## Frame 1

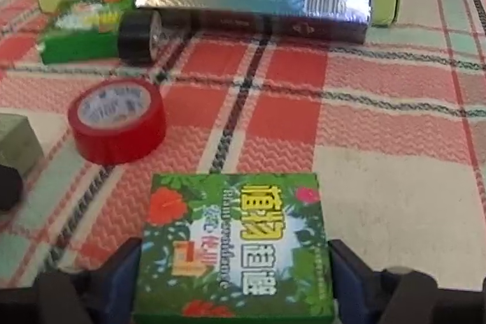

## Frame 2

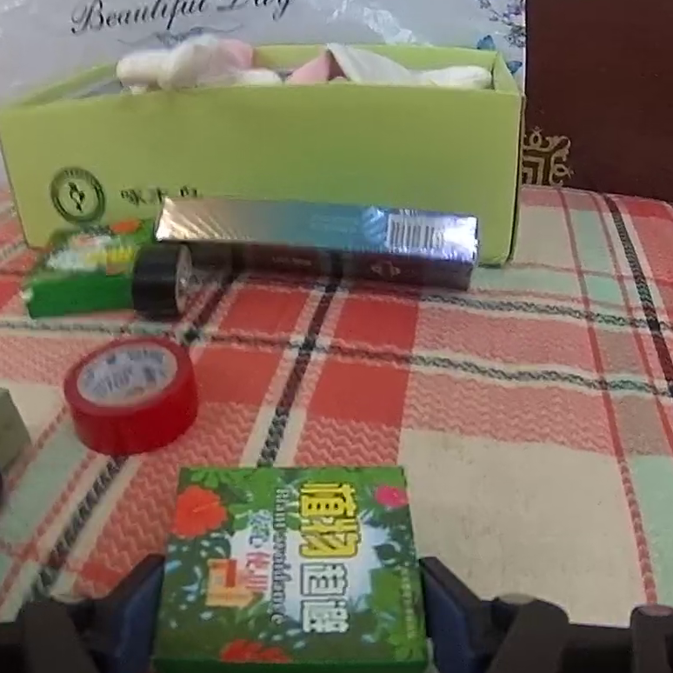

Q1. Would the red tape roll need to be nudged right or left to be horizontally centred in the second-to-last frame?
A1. right

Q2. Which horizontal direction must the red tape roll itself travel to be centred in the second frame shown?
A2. right

